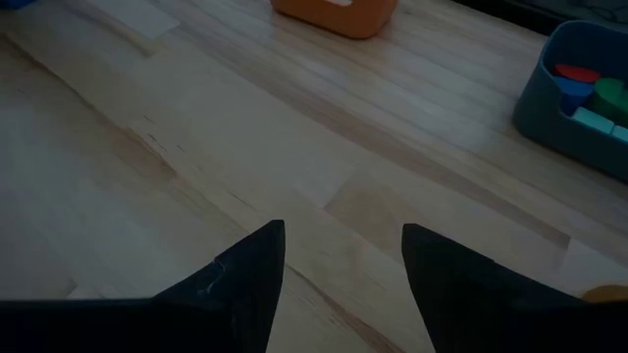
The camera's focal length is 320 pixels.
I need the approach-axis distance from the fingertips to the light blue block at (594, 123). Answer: 16 cm
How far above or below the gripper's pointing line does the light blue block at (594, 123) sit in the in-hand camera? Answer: Up: 1 cm
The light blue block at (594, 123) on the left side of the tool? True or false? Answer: False
